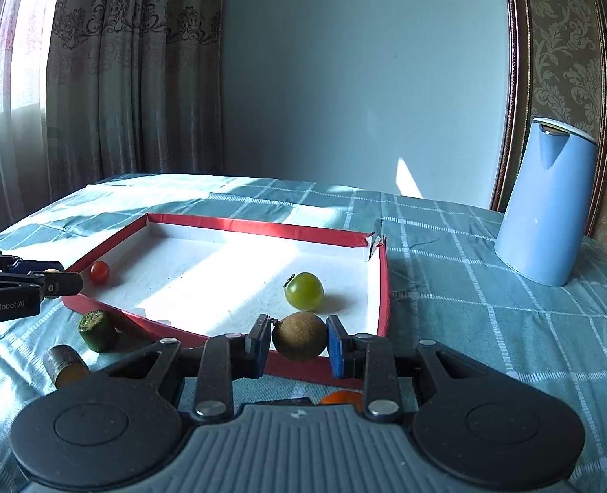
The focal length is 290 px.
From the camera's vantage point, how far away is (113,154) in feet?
2.816

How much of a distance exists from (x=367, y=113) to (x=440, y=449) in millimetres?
1141

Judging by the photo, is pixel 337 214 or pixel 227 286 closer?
pixel 227 286

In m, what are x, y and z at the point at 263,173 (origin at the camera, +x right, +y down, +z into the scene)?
(-0.185, -0.340, 1.336)

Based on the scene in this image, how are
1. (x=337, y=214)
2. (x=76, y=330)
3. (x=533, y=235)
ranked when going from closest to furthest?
1. (x=76, y=330)
2. (x=533, y=235)
3. (x=337, y=214)

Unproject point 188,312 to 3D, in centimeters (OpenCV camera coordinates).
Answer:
(-10.9, 6.2, 25.8)

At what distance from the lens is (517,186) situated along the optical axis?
0.363 meters

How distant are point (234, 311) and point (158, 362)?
199mm

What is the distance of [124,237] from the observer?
13.40 inches

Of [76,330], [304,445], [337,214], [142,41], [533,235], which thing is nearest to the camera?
[304,445]

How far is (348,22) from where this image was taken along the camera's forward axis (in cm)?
89.8

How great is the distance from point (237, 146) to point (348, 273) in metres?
1.197

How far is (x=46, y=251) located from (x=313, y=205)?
0.476 metres

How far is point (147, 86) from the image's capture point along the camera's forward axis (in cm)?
90.2

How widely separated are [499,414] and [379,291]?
0.737 ft

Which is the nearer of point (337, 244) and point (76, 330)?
point (76, 330)

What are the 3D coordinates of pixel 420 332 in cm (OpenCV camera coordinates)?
(10.8, 7.9, 24.9)

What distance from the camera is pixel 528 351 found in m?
0.214

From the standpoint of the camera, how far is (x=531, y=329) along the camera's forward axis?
0.789 ft

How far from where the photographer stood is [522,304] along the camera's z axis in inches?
11.18

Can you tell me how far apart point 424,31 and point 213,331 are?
3.729 ft

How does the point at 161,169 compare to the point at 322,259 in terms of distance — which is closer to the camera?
the point at 322,259

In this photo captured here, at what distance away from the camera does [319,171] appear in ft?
3.958
